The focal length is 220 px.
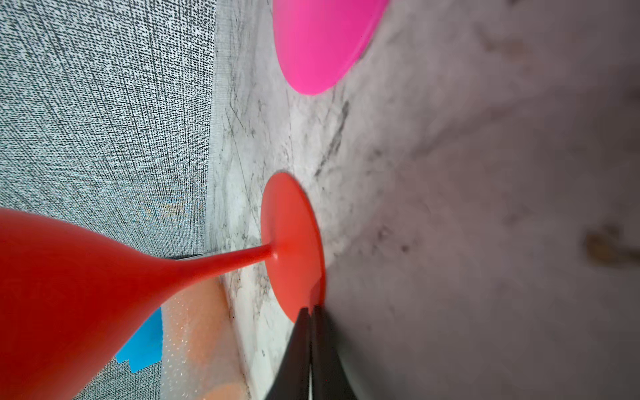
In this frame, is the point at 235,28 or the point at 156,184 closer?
the point at 235,28

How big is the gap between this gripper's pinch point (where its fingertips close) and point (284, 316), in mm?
49

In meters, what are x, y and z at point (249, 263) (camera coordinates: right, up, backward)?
(-0.033, -0.034, -0.116)

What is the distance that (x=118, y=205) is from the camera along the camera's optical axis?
0.499 meters

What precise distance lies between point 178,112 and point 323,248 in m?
0.341

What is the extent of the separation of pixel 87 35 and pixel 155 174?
0.249 m

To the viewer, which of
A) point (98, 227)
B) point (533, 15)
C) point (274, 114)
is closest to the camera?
point (533, 15)

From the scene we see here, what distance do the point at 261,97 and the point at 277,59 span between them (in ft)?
0.096

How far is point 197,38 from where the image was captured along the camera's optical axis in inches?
10.19

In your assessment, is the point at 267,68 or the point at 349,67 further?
the point at 267,68

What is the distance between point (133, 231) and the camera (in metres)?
0.604

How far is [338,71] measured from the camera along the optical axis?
0.070 m

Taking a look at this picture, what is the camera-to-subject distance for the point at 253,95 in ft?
0.484

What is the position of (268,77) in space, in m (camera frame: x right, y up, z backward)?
(-0.024, 0.059, -0.123)

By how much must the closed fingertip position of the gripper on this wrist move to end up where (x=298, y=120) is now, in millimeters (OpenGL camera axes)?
(-6, 80, -1)

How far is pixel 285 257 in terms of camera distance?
0.388 feet

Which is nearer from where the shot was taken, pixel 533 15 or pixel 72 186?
pixel 533 15

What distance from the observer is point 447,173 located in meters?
0.045

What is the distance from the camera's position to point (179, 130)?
14.12 inches

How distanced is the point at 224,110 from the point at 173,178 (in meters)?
0.303

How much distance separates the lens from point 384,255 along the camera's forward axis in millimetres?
61

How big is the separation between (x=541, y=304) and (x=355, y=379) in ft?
0.212

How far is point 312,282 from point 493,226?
2.78 inches

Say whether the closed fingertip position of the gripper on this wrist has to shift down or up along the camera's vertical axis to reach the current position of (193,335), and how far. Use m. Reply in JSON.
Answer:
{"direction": "down", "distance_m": 0.124}

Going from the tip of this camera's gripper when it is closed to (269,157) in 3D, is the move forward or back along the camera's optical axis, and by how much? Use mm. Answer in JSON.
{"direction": "forward", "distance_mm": 38}

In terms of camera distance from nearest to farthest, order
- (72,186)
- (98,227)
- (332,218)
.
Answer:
(332,218) < (72,186) < (98,227)

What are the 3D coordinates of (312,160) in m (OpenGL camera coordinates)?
(0.000, 0.013, -0.090)
